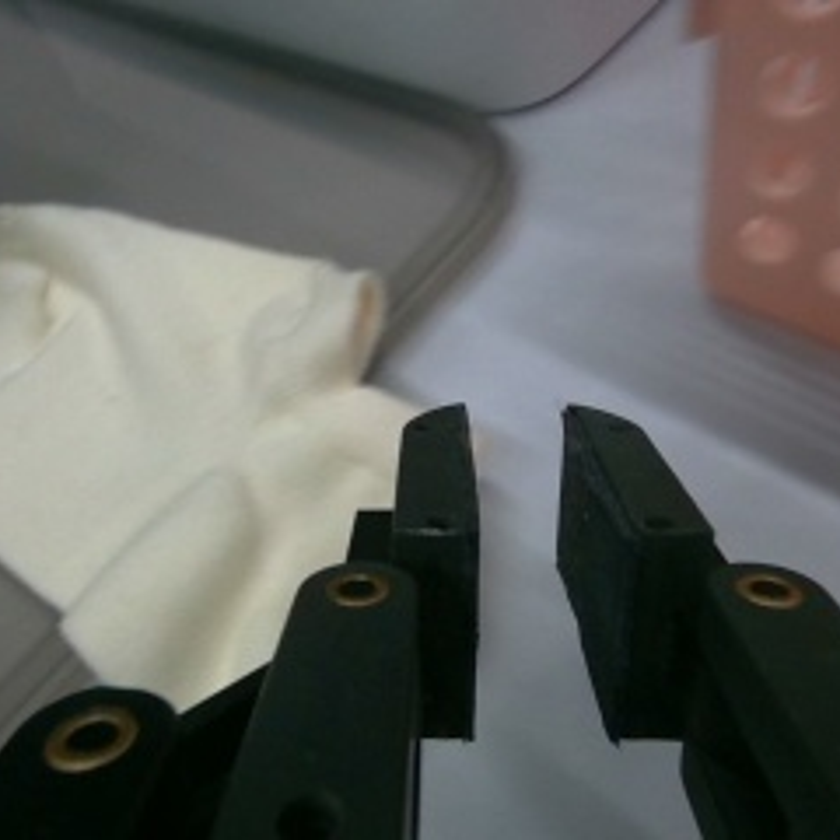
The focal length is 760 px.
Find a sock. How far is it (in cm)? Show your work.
Location: (145, 435)
Edges: (1, 562), (284, 257)
Apparent size = √((284 - 1)² + (562 - 257)²) = 416 px
Real size ≈ 8.2 cm
Distance = focal length · real size / apparent size = 760 · 8.2 / 416 = 15.0 cm
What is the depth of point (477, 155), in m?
0.187
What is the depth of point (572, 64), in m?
0.196
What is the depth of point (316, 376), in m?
0.144
